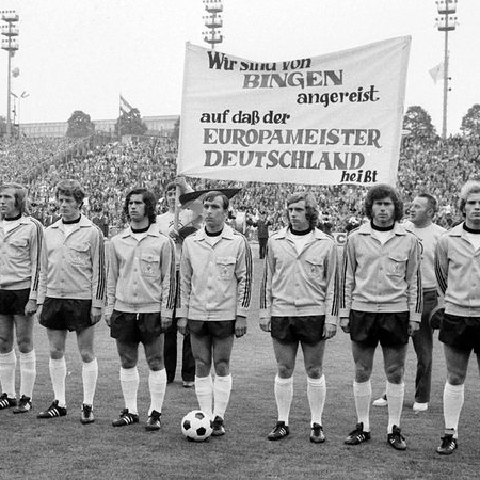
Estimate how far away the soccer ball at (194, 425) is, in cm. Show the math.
Edges: (196, 409), (196, 441)
Actual size ≈ 26.1 cm
Size in the image = 441 − 409 = 32 px
Focal length ≈ 840 px
Depth = focal length × actual size ÷ size in the image = 840 × 26.1 ÷ 32 = 685.1 cm
